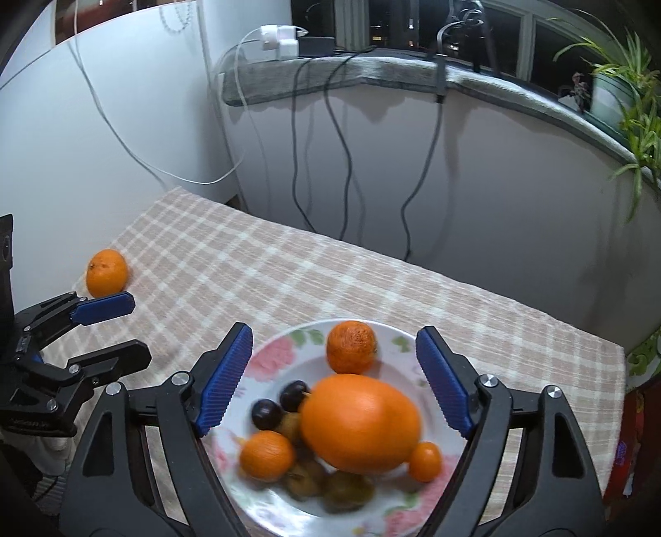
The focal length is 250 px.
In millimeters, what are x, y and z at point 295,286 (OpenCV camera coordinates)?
(-37, 26, 259)

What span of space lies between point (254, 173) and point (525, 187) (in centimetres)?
54.1

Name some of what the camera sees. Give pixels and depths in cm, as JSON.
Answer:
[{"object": "floral plate", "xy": [268, 355], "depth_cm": 17.9}, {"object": "tiny orange fruit", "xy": [425, 462], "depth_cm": 11.2}, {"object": "small mandarin", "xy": [267, 455], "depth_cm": 11.6}, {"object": "large orange", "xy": [359, 424], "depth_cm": 11.1}, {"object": "rough-skinned tangerine", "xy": [351, 346], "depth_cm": 15.9}, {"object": "checked tablecloth", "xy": [289, 269], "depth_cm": 27.5}]

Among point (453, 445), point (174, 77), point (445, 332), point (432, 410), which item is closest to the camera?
point (453, 445)

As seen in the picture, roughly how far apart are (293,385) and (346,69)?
0.38 metres

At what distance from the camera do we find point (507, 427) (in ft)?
0.15

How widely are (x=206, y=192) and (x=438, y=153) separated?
48.9cm

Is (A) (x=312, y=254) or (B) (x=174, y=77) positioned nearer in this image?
(A) (x=312, y=254)

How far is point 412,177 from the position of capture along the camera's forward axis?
1.239 feet

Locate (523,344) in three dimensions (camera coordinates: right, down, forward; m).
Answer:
(0.190, 0.083, 0.190)

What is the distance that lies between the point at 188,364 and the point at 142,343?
0.11 meters

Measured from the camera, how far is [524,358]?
0.18m

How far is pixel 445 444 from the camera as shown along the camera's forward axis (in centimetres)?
12.8

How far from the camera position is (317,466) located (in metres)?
0.13

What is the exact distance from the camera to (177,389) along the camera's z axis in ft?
0.21

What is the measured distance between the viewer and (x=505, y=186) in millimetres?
300

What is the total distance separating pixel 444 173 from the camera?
344 millimetres

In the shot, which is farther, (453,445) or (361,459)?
(453,445)
